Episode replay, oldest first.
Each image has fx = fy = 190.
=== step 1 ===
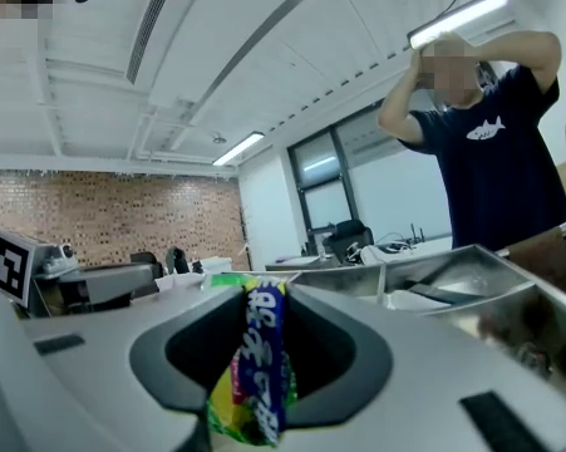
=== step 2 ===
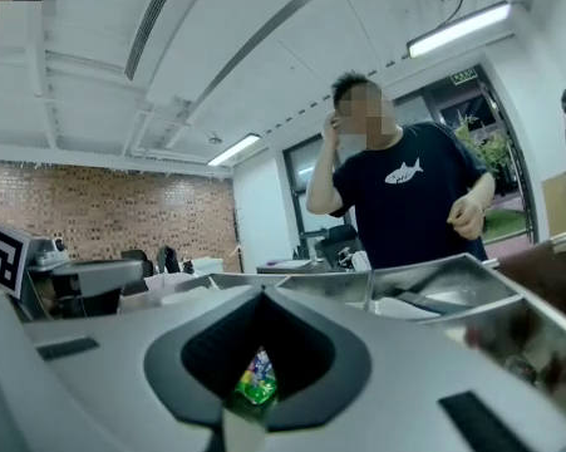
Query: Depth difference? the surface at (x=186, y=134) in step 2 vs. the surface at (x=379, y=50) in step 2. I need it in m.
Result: 1.04
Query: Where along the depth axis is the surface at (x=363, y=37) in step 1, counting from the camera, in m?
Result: 1.43
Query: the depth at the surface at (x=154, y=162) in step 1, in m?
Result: 2.86
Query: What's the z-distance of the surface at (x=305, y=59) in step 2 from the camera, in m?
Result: 1.65
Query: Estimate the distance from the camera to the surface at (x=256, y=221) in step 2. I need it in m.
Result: 3.72
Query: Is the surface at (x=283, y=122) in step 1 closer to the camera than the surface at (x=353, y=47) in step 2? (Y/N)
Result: N.
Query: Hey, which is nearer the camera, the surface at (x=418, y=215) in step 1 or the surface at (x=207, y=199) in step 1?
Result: surface at (x=418, y=215) in step 1
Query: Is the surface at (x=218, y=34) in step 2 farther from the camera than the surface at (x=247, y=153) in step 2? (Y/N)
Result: N.
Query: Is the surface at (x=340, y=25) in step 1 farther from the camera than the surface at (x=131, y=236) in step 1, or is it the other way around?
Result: surface at (x=131, y=236) in step 1
